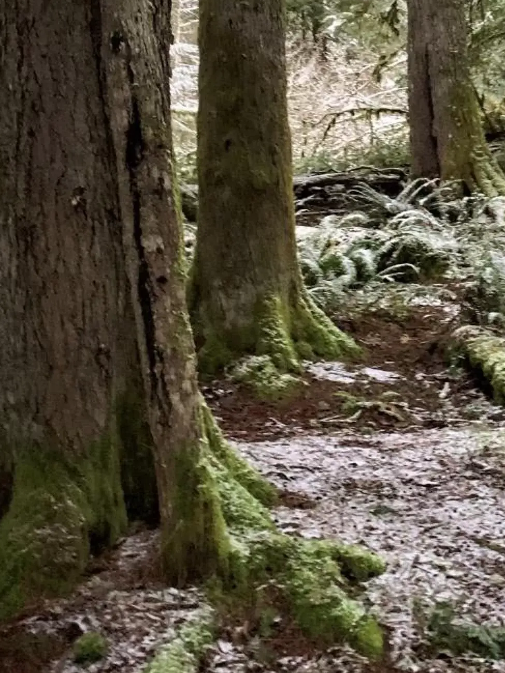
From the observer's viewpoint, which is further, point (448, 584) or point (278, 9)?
point (278, 9)

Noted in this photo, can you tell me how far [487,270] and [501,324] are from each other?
71cm

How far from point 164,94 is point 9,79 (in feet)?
1.78

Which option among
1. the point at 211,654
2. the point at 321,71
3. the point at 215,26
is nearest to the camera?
the point at 211,654

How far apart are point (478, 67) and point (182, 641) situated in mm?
13446

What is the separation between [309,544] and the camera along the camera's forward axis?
3778 mm

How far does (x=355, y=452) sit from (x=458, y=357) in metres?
1.86

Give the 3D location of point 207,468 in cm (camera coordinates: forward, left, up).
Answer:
(360, 15, -45)

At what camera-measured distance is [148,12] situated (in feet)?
10.7

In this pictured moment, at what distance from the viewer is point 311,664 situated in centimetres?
335

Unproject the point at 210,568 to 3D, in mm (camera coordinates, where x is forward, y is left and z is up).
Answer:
(3605, 132, -787)

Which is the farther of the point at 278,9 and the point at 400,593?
the point at 278,9

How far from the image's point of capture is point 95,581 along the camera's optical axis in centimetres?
360

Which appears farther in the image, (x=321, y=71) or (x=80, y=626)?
(x=321, y=71)

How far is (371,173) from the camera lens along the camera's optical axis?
1191 cm

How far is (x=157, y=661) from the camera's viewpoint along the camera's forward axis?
3.20 meters

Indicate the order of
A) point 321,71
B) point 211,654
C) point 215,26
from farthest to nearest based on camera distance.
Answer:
point 321,71
point 215,26
point 211,654

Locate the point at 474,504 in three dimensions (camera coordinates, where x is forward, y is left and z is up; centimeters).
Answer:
(447, -100, -75)

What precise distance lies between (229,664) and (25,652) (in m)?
0.63

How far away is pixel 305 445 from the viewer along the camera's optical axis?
5.14 m

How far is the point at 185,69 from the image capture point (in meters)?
20.9

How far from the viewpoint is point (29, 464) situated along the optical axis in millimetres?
3725

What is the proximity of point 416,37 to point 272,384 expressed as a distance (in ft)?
18.1
